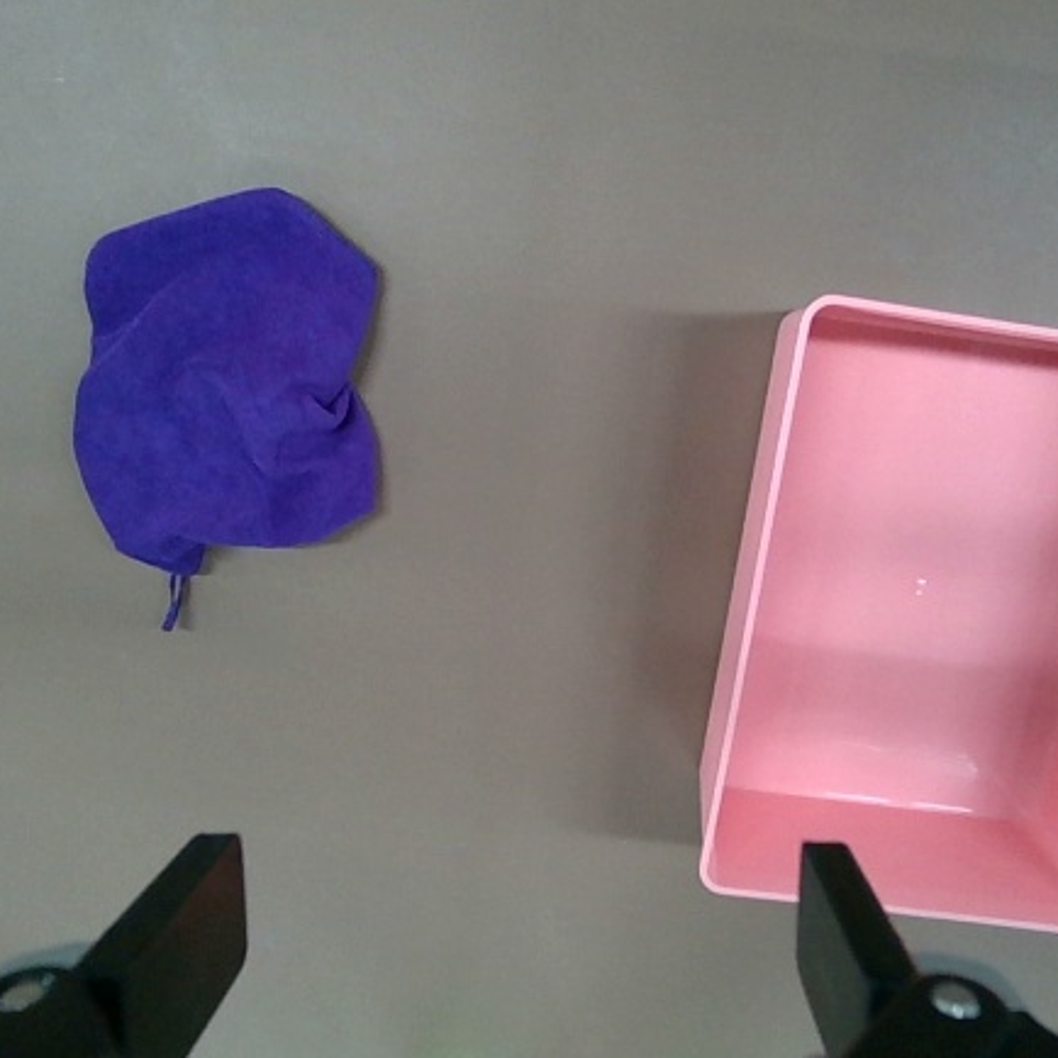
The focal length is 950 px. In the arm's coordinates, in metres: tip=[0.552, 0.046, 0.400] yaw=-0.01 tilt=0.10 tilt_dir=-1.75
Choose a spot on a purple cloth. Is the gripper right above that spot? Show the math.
Purple cloth: at (223, 427)
Spot straight below the gripper: (579, 470)
Gap right in the image ≈ -0.195 m
Gap up in the image ≈ 0.032 m
Image right, in the arm's axes = (cos(yaw), sin(yaw)) = (cos(-0.01), sin(-0.01)) = (1.000, -0.010)
Image up, in the arm's axes = (-sin(yaw), cos(yaw)) = (0.010, 1.000)
Move = gap right * image right + gap up * image up = -0.195 * (1.000, -0.010) + 0.032 * (0.010, 1.000) = (-0.195, 0.034) m
New position = tip + move = (0.552, 0.046) + (-0.195, 0.034) = (0.357, 0.080) m
Distance to move = sqrt((-0.195)^2 + 0.034^2) = 0.198 m
Lined up (within 0.02 m)? 0.198 >= 0.02, so no
